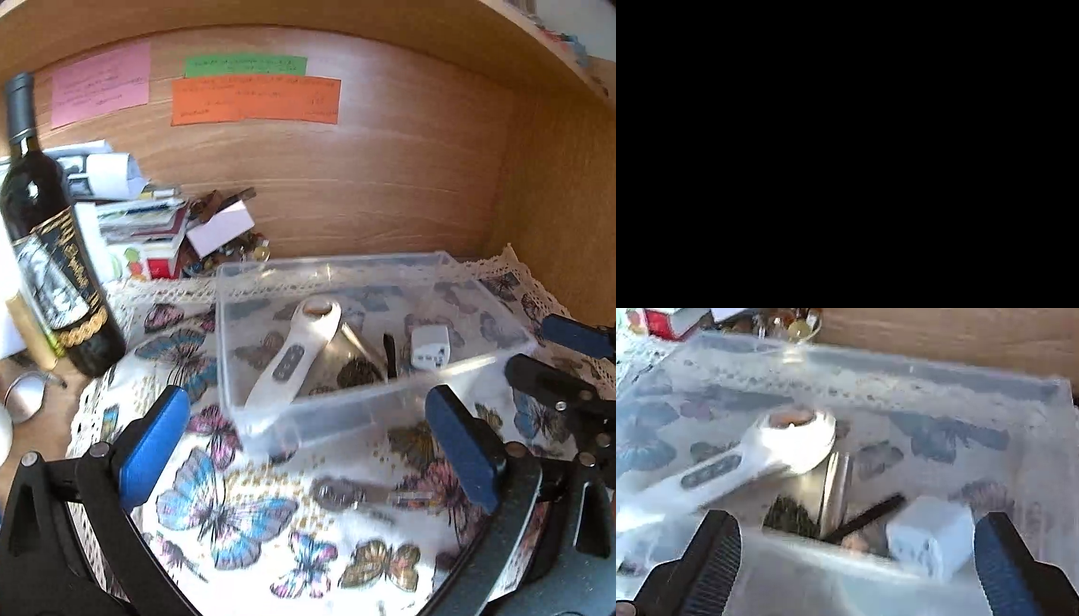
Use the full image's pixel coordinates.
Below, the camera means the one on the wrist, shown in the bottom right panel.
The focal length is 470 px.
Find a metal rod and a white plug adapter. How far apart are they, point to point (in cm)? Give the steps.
Metal rod: at (834, 486), depth ≈ 29.6 cm
White plug adapter: at (929, 535), depth ≈ 21.8 cm
Offset across the image ≈ 5.0 cm
Depth offset = 29.6 - 21.8 = 7.8 cm
Distance = sqrt(offset across the image^2 + depth offset^2) = sqrt(5.0^2 + 7.8^2) = 9.3 cm
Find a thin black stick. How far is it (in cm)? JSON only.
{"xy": [867, 516], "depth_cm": 26.8}
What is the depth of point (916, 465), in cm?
31.3
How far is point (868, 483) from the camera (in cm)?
29.9
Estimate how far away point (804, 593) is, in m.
0.228
